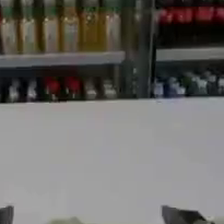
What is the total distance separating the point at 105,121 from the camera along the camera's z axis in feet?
1.73

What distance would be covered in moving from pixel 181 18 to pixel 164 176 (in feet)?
3.41

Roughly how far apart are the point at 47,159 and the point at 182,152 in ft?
0.53

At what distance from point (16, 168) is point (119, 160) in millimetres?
118

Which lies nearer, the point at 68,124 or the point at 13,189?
the point at 13,189

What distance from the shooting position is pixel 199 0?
133.5cm

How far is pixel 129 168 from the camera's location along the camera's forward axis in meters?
0.40

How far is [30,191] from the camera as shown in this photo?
0.35 metres

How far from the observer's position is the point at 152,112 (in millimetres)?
568

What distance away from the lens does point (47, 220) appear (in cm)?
31.2

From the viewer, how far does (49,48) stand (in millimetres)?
1279

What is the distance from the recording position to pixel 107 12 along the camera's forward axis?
1.29 m

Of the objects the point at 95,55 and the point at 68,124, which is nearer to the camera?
the point at 68,124

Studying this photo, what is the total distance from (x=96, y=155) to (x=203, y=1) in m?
1.06

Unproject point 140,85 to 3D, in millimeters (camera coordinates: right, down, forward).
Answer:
(94, -90, 1274)

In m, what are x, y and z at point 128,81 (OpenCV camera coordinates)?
(0.054, -0.108, 1.300)

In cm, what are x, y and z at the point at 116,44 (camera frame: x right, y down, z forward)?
(1.1, -24.1, 130.9)

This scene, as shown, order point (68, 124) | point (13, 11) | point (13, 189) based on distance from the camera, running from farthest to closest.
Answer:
point (13, 11)
point (68, 124)
point (13, 189)

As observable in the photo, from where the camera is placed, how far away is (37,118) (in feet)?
1.74

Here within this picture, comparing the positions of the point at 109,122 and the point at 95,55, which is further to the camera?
the point at 95,55

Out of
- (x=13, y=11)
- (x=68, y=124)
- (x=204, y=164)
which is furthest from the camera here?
(x=13, y=11)

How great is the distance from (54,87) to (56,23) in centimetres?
23.3

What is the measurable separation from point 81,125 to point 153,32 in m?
0.78
